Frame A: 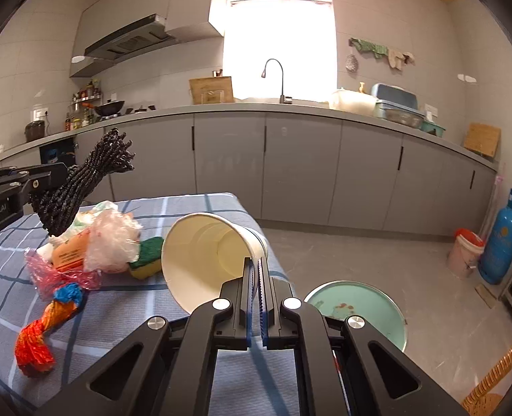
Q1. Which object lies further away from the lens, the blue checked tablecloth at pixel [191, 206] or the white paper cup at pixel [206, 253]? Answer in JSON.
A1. {"answer": "blue checked tablecloth"}

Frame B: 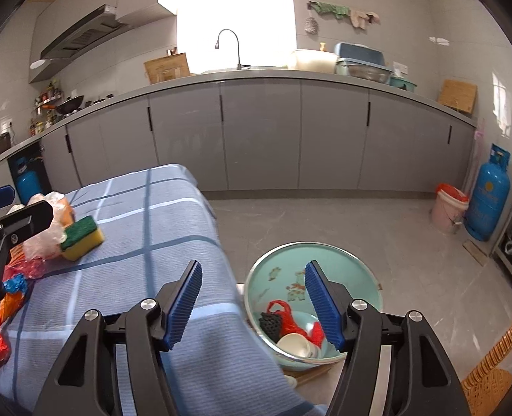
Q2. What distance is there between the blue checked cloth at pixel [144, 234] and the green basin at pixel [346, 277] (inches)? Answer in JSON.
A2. {"answer_in": 13}

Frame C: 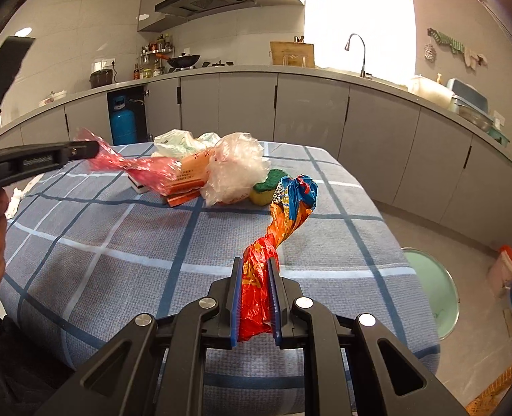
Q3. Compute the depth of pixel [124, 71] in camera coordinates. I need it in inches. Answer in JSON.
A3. {"answer_in": 62}

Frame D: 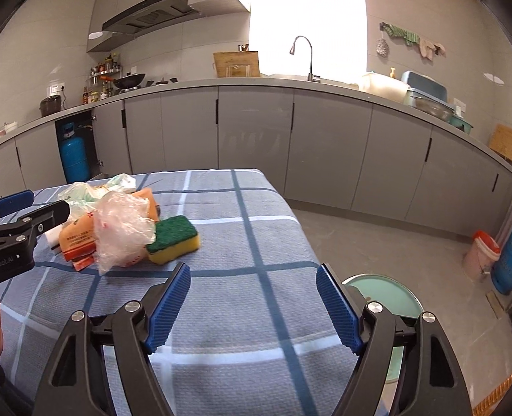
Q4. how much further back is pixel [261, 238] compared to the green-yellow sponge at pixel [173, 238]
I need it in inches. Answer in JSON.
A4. {"answer_in": 2}

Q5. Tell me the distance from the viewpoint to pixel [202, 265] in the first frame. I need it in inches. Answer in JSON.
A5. {"answer_in": 6}

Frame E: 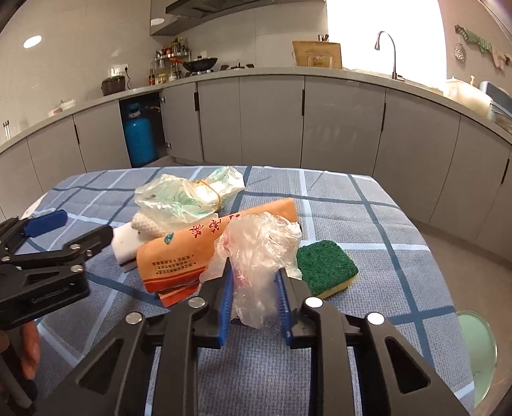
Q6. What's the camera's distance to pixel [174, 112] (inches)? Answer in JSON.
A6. {"answer_in": 60}

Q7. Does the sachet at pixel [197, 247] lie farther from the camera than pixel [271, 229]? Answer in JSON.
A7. {"answer": true}

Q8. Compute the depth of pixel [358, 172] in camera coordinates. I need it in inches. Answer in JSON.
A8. {"answer_in": 40}

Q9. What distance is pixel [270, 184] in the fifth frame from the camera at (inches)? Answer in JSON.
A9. {"answer_in": 14}

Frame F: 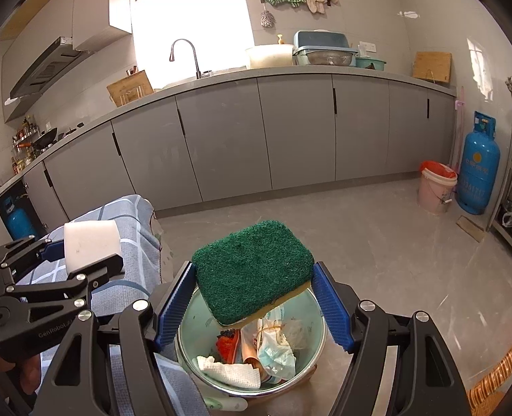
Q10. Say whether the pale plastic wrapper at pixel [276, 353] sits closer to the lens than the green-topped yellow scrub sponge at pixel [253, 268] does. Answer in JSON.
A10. {"answer": false}

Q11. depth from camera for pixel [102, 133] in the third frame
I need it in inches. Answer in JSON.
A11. {"answer_in": 50}

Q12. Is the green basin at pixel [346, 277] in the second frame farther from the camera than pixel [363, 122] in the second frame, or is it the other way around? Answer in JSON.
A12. {"answer": "pixel [363, 122] in the second frame"}

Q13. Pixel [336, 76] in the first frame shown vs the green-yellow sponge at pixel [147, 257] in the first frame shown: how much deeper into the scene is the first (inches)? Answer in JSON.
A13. {"answer_in": 43}

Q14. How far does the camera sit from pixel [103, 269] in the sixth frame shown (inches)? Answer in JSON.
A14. {"answer_in": 5}

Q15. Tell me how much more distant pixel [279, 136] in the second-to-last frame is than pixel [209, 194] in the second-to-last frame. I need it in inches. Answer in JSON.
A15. {"answer_in": 37}

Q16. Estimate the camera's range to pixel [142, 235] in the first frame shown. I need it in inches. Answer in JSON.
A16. {"answer_in": 13}

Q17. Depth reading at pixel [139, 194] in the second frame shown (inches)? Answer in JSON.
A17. {"answer_in": 14}

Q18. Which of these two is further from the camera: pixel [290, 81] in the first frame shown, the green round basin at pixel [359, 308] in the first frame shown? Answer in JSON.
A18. {"answer": "pixel [290, 81] in the first frame shown"}

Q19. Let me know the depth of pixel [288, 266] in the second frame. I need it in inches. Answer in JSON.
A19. {"answer_in": 15}

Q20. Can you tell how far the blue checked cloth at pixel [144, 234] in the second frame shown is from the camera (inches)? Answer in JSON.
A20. {"answer_in": 10}

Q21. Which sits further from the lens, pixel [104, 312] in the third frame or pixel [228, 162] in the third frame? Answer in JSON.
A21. {"answer": "pixel [228, 162] in the third frame"}

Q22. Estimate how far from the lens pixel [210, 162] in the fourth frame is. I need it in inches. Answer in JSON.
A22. {"answer_in": 50}

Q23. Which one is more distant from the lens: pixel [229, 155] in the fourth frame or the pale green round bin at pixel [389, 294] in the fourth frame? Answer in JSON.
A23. {"answer": "pixel [229, 155] in the fourth frame"}

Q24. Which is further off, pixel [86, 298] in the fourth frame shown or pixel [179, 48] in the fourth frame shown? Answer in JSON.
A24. {"answer": "pixel [179, 48] in the fourth frame shown"}

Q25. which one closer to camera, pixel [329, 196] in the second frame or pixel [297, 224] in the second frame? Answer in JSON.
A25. {"answer": "pixel [297, 224] in the second frame"}

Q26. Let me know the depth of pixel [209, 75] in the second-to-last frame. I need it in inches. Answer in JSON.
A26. {"answer_in": 47}

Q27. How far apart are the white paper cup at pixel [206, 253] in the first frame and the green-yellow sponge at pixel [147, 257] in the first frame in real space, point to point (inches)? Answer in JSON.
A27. {"answer_in": 6}

